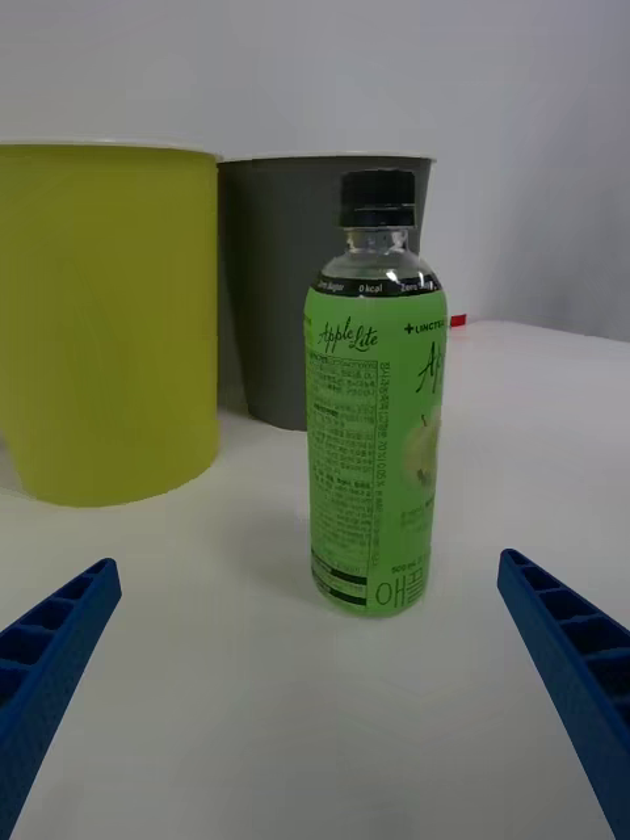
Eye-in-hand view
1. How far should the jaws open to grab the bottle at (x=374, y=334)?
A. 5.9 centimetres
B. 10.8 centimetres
A.
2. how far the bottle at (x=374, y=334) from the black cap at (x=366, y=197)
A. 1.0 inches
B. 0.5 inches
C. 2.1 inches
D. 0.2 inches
C.
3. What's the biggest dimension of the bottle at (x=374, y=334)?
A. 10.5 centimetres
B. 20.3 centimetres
B.
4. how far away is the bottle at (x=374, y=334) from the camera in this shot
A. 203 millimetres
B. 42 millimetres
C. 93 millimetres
A.
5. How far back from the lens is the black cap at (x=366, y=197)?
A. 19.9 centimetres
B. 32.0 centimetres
A.
